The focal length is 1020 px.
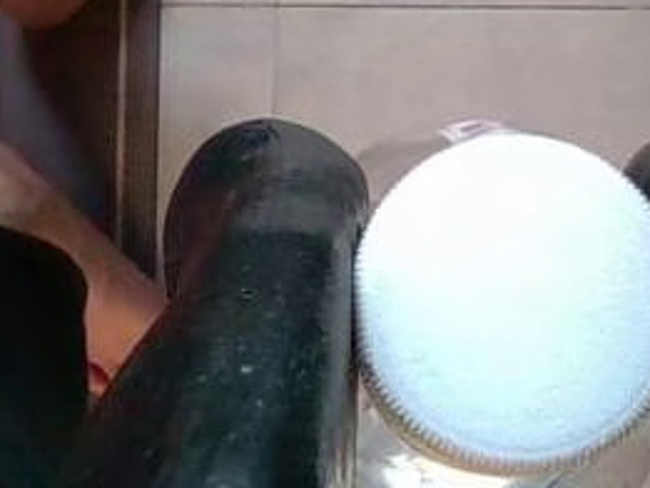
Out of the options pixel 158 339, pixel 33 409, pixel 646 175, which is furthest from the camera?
pixel 33 409

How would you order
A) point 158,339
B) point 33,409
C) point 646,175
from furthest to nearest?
point 33,409 > point 646,175 > point 158,339

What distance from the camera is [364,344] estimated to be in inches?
3.15

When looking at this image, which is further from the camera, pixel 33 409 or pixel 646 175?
pixel 33 409

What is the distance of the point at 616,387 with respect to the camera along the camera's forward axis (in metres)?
0.077

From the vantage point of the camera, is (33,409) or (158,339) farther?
(33,409)

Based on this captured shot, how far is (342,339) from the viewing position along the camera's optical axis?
0.073m

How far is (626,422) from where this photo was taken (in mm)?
78

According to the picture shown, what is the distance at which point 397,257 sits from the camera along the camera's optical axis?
3.24 inches

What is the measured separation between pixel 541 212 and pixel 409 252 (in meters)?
0.011

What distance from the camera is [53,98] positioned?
0.735 meters

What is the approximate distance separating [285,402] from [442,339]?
0.067ft

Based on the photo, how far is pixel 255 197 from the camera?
8.5 centimetres

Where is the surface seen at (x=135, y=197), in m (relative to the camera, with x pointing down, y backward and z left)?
(-0.033, -0.717, 0.129)

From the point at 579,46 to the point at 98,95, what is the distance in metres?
0.334

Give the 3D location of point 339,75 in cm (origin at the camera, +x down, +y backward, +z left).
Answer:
(-11.3, -67.6, -1.1)

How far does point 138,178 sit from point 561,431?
25.90 inches

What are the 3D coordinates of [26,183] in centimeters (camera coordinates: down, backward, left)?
(-4.0, -66.6, 18.8)

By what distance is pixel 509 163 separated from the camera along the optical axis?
86 mm

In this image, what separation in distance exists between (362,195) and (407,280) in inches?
0.57

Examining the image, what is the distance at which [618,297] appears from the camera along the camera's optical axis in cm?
7.8
